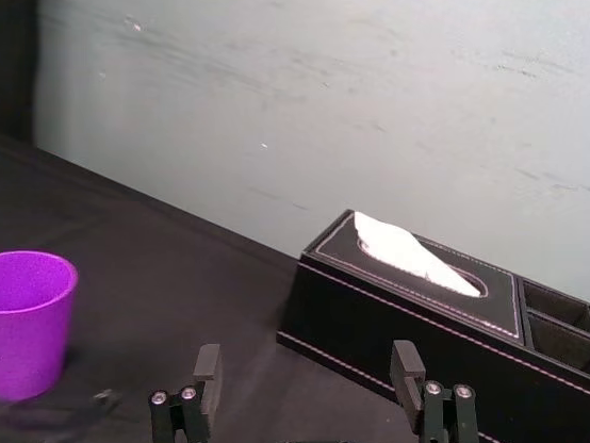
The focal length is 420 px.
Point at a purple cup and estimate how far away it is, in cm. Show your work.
Location: (12, 297)
Edges: (2, 252), (51, 385)
Apparent span = √((51 − 2)² + (385 − 252)²) = 142 px
Real span ≈ 9.4 cm
Distance from the camera = focal length × real span / apparent span = 420 × 9.4 / 142 = 27.8 cm
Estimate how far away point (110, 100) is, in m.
0.88
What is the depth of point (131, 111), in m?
0.87
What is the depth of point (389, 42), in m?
0.62
